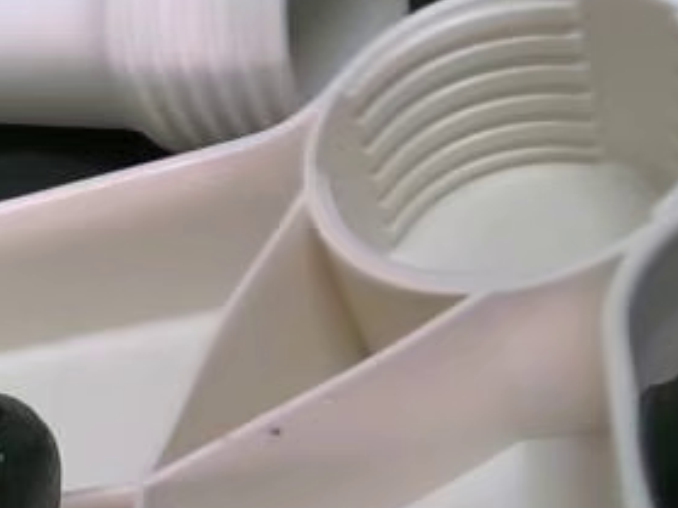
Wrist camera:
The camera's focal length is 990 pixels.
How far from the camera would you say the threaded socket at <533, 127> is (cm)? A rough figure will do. 13 centimetres
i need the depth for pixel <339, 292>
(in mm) 129 millimetres
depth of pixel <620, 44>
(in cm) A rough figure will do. 12 centimetres
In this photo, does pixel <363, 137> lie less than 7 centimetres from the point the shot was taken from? no
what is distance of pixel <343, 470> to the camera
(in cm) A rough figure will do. 11 centimetres
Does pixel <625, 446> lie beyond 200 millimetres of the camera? no
